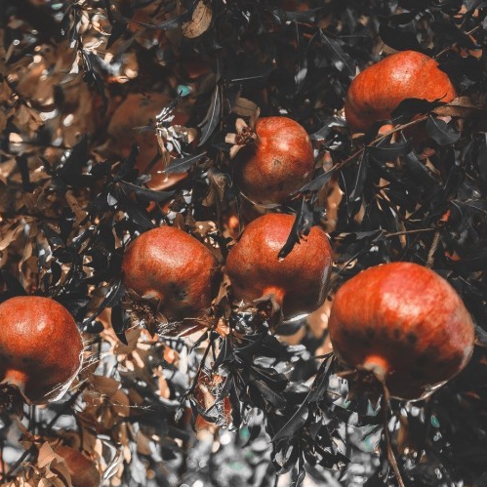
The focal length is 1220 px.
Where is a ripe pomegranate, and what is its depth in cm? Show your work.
Pixel: (402, 327)
Opposite edges: (338, 294), (468, 360)
Span in the image = sqrt((468 - 338)^2 + (360 - 294)^2) = 146 px
True span: about 8.8 cm
Depth = focal length * true span / span in the image = 1220 * 8.8 / 146 = 73.5 cm
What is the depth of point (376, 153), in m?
0.80
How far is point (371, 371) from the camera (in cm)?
73.7
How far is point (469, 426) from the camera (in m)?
1.09
